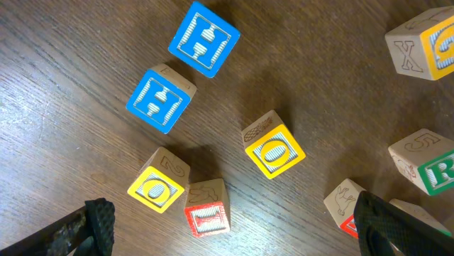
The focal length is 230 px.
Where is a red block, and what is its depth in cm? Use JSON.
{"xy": [344, 209], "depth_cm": 17.9}
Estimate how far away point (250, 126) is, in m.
0.172
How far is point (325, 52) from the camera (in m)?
0.157
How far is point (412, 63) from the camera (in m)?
0.142
